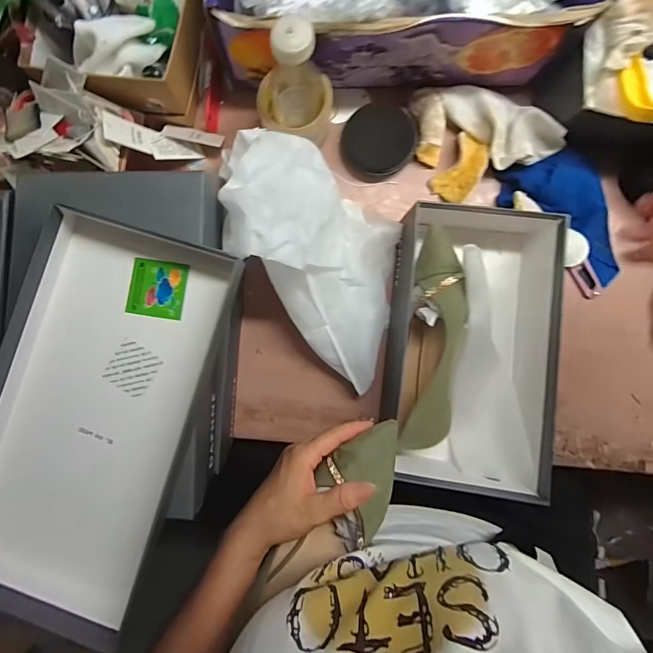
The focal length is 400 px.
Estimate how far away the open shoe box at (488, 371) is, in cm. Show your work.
Edges: (485, 207), (458, 491)
Real size ≈ 32.8 cm
Size in the image = sqrt((485 - 458)^2 + (491 - 207)^2) = 285 px
Depth = focal length * real size / size in the image = 400 * 32.8 / 285 = 46.0 cm
